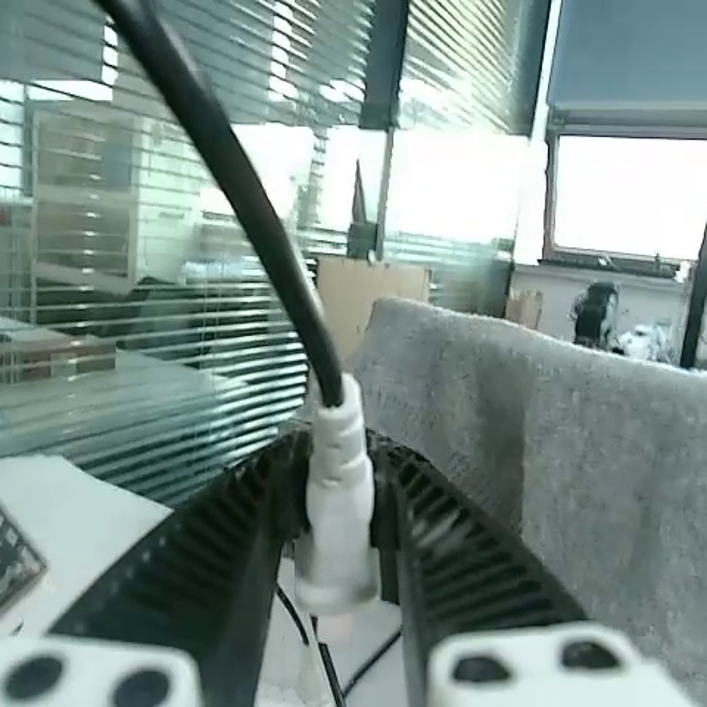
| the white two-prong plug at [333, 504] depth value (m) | 0.116 |
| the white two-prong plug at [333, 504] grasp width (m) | 0.012 |
